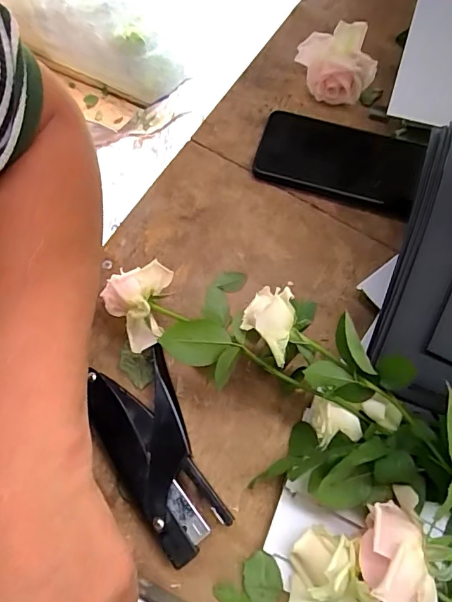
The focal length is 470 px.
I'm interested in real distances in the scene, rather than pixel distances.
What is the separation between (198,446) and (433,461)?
16.1 cm

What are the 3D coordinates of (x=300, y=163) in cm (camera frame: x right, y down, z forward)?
(6.7, -12.5, 42.3)

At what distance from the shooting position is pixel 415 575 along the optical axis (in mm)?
259

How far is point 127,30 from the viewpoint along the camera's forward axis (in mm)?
1339

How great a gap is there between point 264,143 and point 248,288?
0.459 feet

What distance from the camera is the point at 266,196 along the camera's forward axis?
0.418m

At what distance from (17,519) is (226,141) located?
0.353 metres

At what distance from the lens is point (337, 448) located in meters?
0.310

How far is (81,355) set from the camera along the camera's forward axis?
23.9cm

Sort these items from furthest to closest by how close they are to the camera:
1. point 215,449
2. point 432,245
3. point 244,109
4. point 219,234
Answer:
1. point 244,109
2. point 219,234
3. point 215,449
4. point 432,245

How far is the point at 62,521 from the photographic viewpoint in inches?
8.14

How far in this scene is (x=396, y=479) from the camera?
29.8 cm

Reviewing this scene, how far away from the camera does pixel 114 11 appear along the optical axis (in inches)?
51.75

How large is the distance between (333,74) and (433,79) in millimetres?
143

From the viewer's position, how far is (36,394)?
21.7cm

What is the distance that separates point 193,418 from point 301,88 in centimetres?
33.0

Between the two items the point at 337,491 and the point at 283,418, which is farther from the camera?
the point at 283,418

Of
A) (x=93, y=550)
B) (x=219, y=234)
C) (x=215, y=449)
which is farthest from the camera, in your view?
(x=219, y=234)

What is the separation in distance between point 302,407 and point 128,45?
1.371 meters

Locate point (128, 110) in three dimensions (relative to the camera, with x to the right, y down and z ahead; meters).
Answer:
(-0.308, -0.602, 1.478)

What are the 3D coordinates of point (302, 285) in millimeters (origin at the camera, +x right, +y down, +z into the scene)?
(64, -13, 391)

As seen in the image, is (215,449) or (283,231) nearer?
(215,449)

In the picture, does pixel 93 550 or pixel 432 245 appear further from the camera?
pixel 432 245
